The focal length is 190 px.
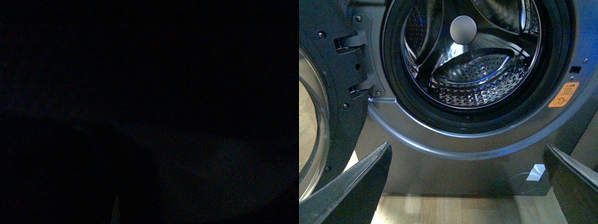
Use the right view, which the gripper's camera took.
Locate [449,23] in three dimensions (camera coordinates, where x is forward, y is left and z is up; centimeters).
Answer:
(74.3, -0.5, 36.3)

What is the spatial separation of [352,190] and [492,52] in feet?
2.649

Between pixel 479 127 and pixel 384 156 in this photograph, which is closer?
pixel 384 156

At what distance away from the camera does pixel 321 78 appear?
0.888 feet

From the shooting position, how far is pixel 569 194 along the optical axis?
0.262 ft

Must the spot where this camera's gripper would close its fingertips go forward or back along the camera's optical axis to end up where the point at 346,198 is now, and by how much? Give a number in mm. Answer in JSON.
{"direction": "back", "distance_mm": 39}

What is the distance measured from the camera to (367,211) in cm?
7.7

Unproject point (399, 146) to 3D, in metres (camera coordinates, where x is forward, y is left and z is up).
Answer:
(0.503, 0.133, -0.087)

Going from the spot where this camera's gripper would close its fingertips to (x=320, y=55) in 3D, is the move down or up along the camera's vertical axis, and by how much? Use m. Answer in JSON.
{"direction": "up", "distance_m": 0.103}

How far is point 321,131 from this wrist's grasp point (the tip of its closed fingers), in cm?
25.0

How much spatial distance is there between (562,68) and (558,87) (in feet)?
0.130

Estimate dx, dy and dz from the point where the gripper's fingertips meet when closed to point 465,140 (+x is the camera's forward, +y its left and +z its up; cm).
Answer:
(38.2, -3.3, -4.7)

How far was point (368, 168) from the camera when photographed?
2.98 inches

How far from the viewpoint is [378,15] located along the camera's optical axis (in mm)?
323

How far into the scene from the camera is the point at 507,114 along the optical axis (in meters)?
0.469

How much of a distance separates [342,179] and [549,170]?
94 millimetres

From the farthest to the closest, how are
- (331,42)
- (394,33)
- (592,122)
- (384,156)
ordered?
1. (592,122)
2. (394,33)
3. (331,42)
4. (384,156)

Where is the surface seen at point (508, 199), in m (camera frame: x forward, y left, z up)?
(0.645, -0.211, -0.296)

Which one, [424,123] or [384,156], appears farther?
[424,123]

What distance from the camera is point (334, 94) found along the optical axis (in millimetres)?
301

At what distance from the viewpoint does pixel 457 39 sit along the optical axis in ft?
2.568

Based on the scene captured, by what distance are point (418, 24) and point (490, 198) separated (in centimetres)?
68.8

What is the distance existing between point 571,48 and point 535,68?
0.297 feet

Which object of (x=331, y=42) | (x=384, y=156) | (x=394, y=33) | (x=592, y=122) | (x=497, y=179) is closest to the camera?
(x=384, y=156)

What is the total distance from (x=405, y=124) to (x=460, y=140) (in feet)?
0.473

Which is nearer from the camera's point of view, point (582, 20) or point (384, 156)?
point (384, 156)

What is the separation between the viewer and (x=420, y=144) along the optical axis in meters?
0.500
